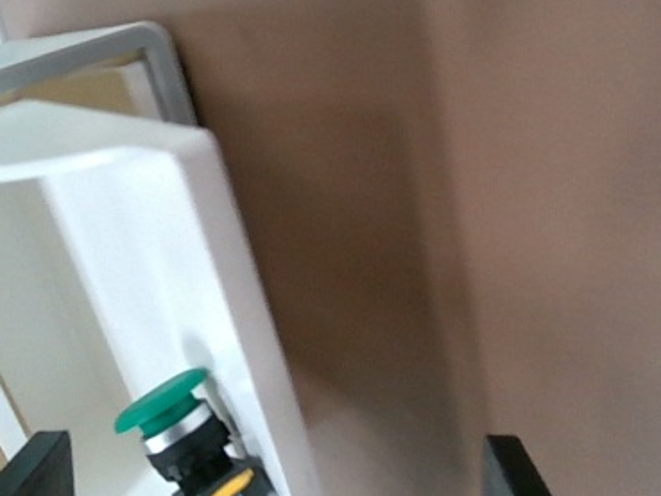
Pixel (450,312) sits 26.4 cm from the camera.
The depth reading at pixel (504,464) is 13.9 cm.
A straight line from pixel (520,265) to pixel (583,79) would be 6.9 cm long.
